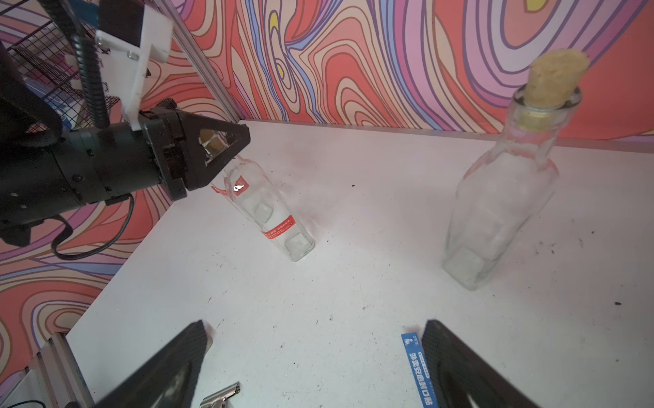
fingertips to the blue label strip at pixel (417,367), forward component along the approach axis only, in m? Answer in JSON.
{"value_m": 0.11}
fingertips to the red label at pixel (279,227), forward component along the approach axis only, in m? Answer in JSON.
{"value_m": 0.24}
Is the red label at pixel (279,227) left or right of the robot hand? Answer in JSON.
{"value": "left"}
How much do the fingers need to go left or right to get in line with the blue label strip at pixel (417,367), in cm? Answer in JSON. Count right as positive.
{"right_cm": 13}
